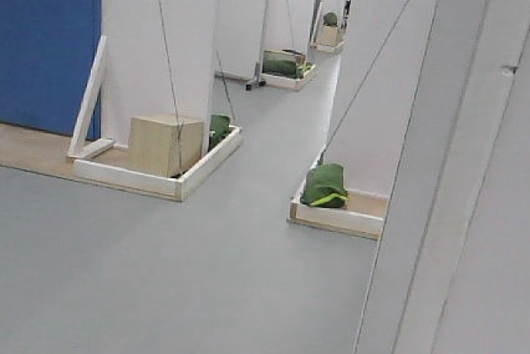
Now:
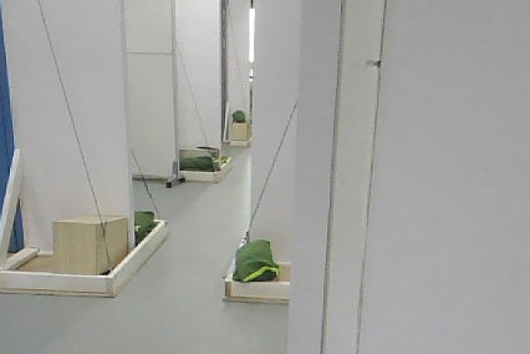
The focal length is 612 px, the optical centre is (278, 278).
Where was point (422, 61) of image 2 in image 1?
out of view
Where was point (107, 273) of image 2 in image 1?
[177, 177]
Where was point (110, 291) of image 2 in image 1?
[178, 195]
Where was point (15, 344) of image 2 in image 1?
[84, 236]
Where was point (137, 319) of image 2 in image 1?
[201, 229]
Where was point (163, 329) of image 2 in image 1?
[225, 243]
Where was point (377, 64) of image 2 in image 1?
[513, 70]
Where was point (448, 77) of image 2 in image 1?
out of view
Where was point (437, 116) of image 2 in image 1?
out of view
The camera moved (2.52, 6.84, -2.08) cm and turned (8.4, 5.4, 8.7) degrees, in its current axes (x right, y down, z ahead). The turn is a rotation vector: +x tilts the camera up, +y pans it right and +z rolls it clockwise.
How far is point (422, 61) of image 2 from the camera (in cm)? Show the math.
Match in image 1: out of view, so can't triangulate
Depth by eye ≈ 47.8 cm
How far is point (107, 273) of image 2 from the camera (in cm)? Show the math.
Match in image 1: (177, 177)
Lens distortion: small
With the camera's turn undone = (177, 177) rotated by (-8.4, -5.4, -8.7) degrees = (111, 287)
Shift in y = 287 - 273 = 14 px
Pixels from centre = 287 - 278 = 9 px
Depth = (focal length · move down - pixels from centre · move ahead) / shift = (612 · 6.84 - 9 · (-2.08)) / 14 = (4186.08 - (-18.72)) / 14 = 4204.8 / 14 = 300.3 cm
